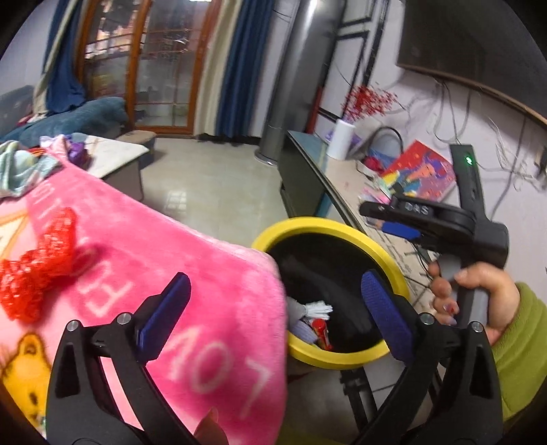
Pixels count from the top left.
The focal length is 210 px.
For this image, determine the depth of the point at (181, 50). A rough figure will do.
approx. 152 cm

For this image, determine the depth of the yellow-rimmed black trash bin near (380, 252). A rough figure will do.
approx. 36 cm

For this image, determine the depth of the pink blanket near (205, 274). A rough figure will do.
approx. 20 cm

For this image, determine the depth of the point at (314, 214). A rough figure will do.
approx. 87 cm

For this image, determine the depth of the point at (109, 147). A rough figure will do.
approx. 66 cm

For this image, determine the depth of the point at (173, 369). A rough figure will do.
approx. 12 cm

